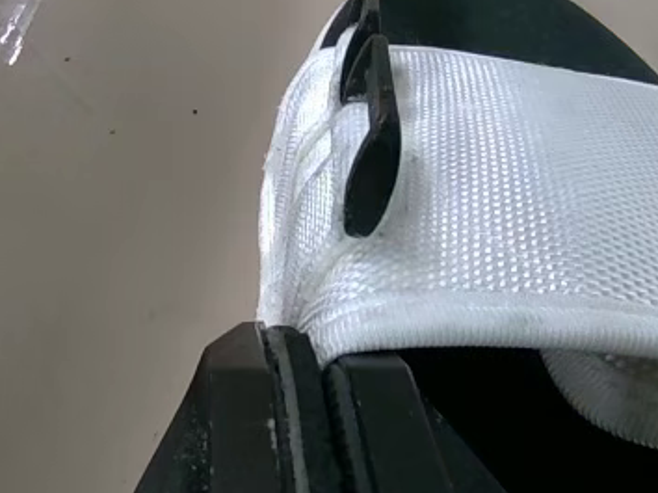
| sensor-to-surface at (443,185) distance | 9.4 centimeters |
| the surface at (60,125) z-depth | 17.2 centimeters |
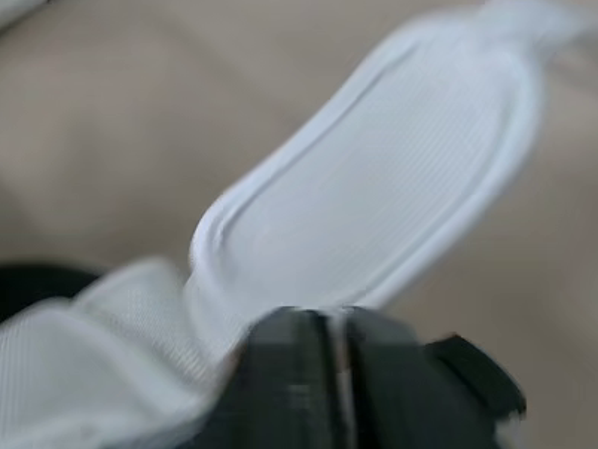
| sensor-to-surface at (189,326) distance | 12.7 centimeters |
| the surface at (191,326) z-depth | 12.7 centimeters |
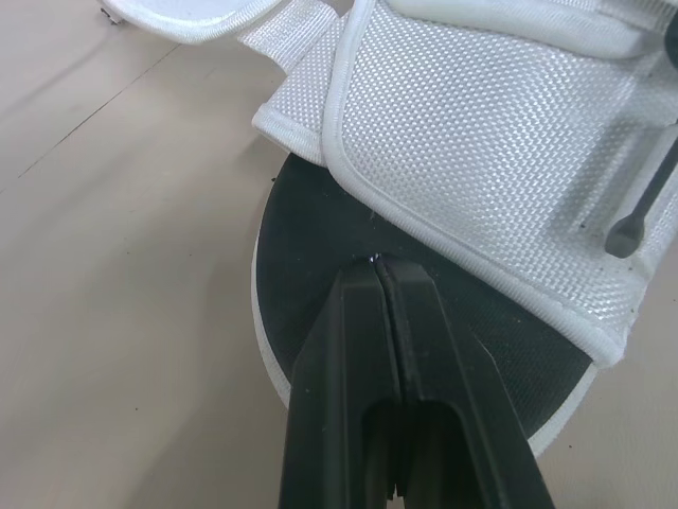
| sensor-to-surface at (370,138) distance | 10.4 centimeters |
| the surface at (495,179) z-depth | 9.5 centimeters |
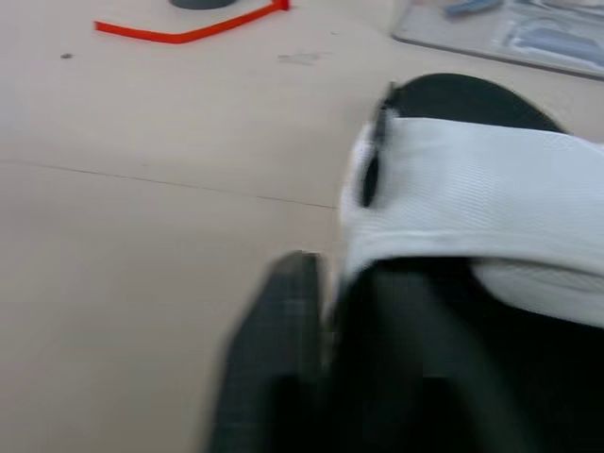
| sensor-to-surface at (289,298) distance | 6.9 centimeters |
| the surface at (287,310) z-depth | 6.7 centimeters |
